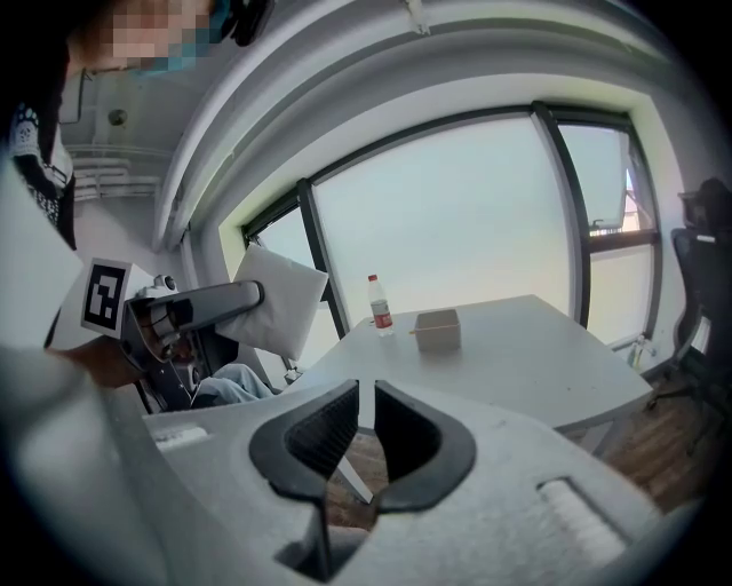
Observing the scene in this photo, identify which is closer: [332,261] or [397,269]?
[397,269]

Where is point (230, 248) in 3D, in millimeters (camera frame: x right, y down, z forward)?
(-1289, -399, 1329)

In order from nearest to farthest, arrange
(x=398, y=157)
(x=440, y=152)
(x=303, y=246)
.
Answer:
(x=440, y=152)
(x=398, y=157)
(x=303, y=246)

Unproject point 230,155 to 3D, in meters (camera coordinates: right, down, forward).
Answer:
(-0.877, -0.864, 0.740)

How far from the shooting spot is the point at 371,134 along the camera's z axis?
0.798 m

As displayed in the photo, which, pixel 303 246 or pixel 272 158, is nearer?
pixel 272 158

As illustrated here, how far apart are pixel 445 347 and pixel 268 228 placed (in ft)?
5.505

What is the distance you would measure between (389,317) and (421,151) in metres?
1.008

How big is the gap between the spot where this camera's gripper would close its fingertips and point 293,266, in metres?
0.118

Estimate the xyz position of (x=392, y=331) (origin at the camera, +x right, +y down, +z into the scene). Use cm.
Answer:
(8.7, 14.6, 62.6)

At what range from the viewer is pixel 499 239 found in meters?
0.834

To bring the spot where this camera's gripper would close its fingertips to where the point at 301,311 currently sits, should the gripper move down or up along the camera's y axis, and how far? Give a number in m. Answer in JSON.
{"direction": "up", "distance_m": 0.034}

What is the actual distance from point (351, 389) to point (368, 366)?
0.395 metres

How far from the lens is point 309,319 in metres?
0.164

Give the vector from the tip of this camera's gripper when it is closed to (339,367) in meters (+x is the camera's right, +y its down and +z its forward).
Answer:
(-0.084, 0.175, 0.383)

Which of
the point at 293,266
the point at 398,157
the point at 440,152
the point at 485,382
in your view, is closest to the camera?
the point at 293,266

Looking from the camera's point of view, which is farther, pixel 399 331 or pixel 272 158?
pixel 272 158

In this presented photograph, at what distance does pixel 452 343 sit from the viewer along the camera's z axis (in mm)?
419

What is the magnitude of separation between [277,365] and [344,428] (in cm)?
189.5

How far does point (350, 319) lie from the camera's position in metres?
1.326

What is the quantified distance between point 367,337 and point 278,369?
1.464m

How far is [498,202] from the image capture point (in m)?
0.784

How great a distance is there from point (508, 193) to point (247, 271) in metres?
1.214

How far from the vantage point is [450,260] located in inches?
38.16

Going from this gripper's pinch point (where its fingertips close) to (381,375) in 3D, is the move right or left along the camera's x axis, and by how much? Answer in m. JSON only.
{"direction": "right", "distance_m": 0.037}

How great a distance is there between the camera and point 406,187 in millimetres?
950

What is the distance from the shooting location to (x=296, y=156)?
2.653 ft
